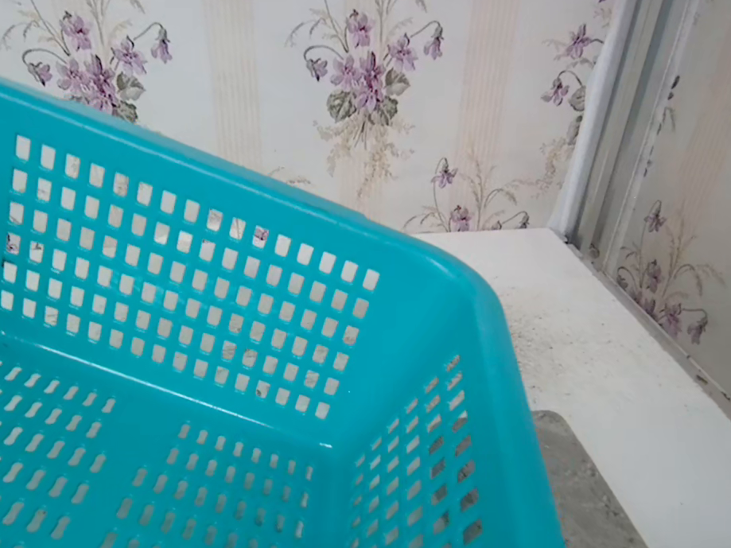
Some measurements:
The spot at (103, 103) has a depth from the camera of 46.2 cm.
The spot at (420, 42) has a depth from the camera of 48.9 cm.
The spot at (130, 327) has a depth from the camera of 25.7 cm.
